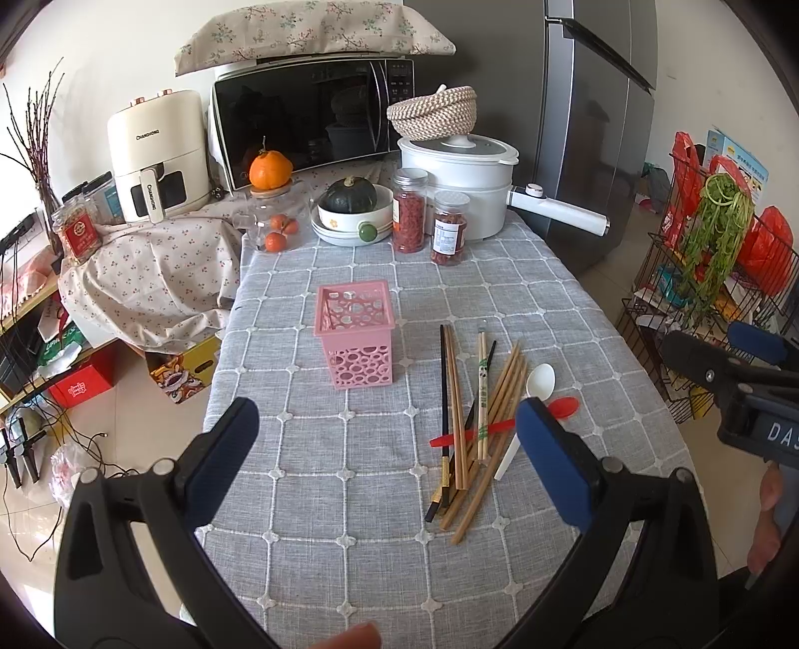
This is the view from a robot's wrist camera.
1. Compared with 6 inches, is the pink perforated utensil holder @ <367, 352> narrower?
(A) No
(B) Yes
B
2. I need the microwave @ <317, 111> at the white spoon @ <542, 377>. Do I move it left or right in the picture?
(A) left
(B) right
B
3. Relative to the pink perforated utensil holder @ <367, 352>, is the white electric pot @ <475, 165> farther from or closer to the camera?
(A) closer
(B) farther
B
4. Hey, the place where the white electric pot @ <475, 165> is: how would the white spoon @ <542, 377> have to move to get there, in the camera's left/right, up/down and forward/back?
(A) 1.6 inches to the left; 12.6 inches down; 4.7 inches forward
(B) 1.6 inches to the right; 12.6 inches up; 4.7 inches forward
(C) 1.6 inches to the right; 12.6 inches down; 4.7 inches forward
(D) 1.6 inches to the left; 12.6 inches up; 4.7 inches forward
D
5. Does moving the microwave @ <317, 111> to where the white spoon @ <542, 377> is mean moving it farther from the camera or closer to the camera?
(A) farther
(B) closer
B
6. To place the white spoon @ <542, 377> at the pink perforated utensil holder @ <367, 352>, which direction across the image would it travel, left or right?
(A) right
(B) left
B
